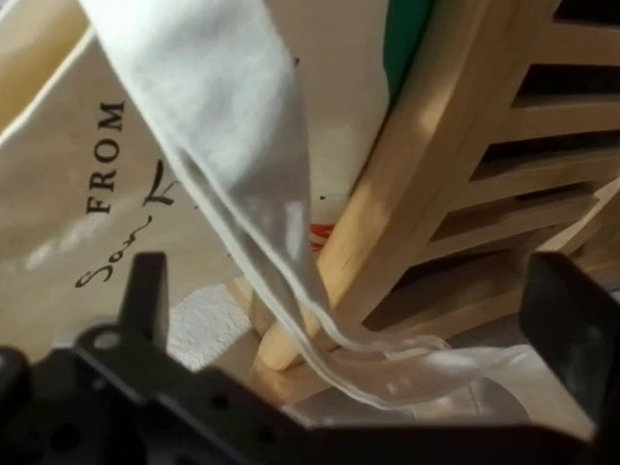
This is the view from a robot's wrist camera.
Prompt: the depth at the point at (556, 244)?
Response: 61.8 cm

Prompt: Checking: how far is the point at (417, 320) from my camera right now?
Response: 51.1 cm

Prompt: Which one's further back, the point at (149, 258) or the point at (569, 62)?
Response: the point at (569, 62)

